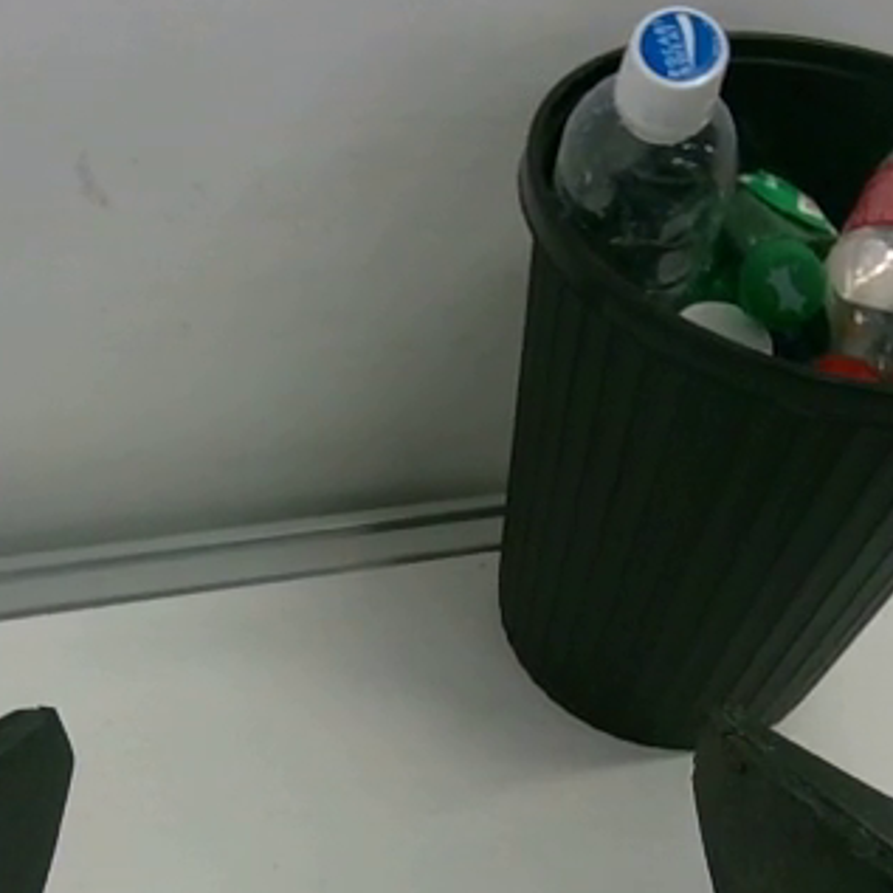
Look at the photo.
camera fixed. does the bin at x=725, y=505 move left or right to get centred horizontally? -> left
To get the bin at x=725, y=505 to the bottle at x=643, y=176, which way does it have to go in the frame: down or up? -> up
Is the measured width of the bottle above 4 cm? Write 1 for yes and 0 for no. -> 1
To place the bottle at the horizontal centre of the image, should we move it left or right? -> left
